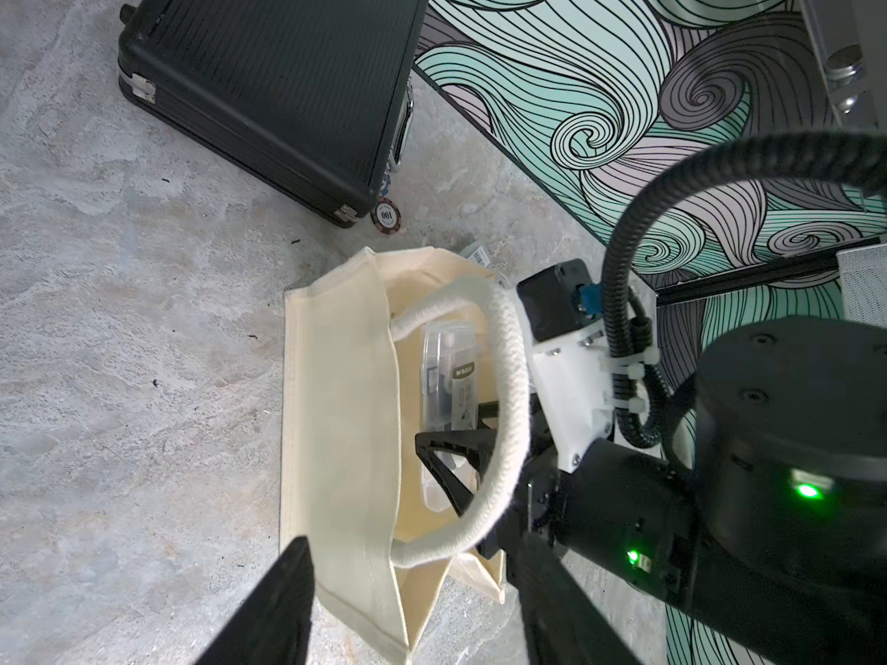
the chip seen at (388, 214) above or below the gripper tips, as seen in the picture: above
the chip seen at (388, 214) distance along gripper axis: 15.6 in
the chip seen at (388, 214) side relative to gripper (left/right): left
